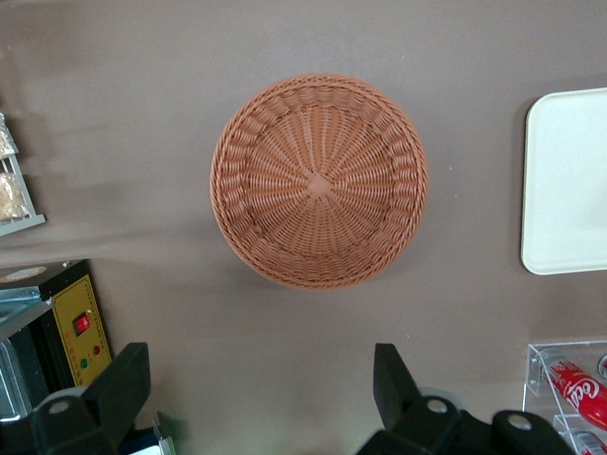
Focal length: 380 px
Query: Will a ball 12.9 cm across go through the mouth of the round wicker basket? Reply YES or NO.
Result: YES
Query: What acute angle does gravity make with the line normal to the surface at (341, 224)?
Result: 2°
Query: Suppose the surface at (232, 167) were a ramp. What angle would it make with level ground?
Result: 54°
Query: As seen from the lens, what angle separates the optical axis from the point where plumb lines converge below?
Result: 14°
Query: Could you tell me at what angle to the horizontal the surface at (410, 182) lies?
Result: 57°
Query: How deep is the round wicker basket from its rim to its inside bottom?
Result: 4.4 cm
